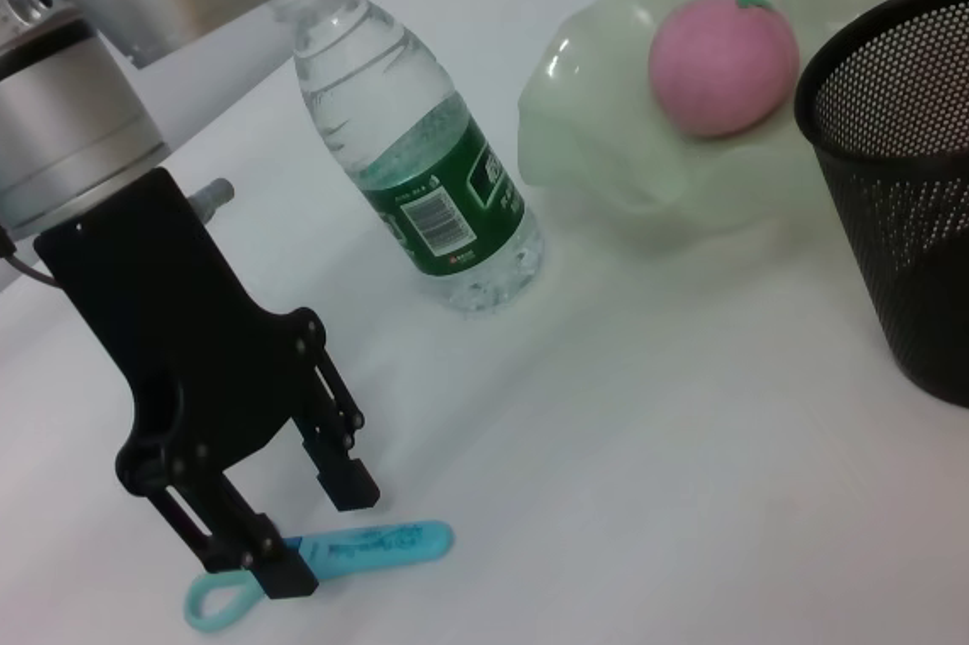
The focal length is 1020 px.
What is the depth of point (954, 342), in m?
0.302
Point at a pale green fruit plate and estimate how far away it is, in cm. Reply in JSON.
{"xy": [608, 146], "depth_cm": 49.0}
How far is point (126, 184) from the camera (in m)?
0.311
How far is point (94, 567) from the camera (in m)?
0.481
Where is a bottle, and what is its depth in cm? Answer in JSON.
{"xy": [421, 160], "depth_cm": 42.4}
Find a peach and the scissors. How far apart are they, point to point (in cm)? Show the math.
Peach: at (725, 65), depth: about 44.2 cm
Scissors: at (367, 544), depth: about 39.2 cm
Difference across the image: about 24.3 cm
Depth difference = 44.2 - 39.2 = 5.0 cm
Straight-line distance = sqrt(difference across the image^2 + depth difference^2) = sqrt(24.3^2 + 5.0^2) = 24.8 cm
